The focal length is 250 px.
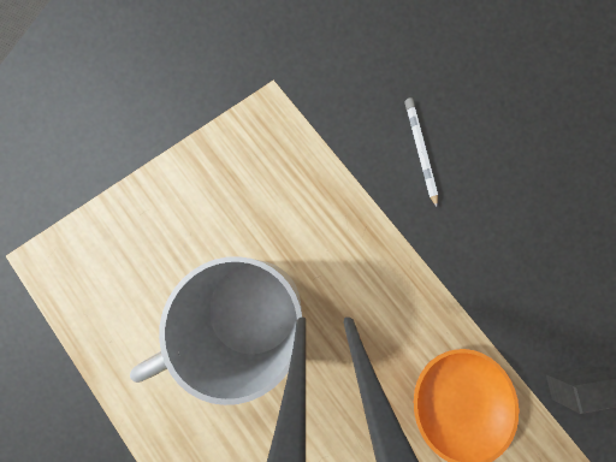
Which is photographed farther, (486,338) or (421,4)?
(421,4)

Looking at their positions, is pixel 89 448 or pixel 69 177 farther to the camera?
pixel 69 177

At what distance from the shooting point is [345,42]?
0.260 meters

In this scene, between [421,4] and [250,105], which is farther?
[421,4]

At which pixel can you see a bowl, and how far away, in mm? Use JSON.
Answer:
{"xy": [466, 407], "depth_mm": 207}

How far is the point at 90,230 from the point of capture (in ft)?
0.718

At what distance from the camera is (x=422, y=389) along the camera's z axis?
0.674 ft

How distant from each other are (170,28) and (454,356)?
1.340 ft

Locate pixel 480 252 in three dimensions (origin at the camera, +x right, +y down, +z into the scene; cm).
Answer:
(16.1, 2.0, 23.2)

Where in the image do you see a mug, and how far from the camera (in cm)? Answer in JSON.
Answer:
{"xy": [227, 331], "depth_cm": 20.8}

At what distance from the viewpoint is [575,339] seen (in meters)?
0.224

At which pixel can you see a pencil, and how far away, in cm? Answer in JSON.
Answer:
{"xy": [421, 150], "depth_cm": 23.7}

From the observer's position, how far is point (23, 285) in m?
0.210

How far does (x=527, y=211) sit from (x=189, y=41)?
0.374 meters

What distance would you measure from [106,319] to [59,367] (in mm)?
50

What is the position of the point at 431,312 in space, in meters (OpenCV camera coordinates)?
(0.110, 0.072, 0.221)

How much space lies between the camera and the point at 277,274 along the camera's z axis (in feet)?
0.479

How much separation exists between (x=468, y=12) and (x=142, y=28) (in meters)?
0.345

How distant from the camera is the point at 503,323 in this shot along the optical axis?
0.732ft

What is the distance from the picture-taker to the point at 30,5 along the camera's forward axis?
1.292 meters
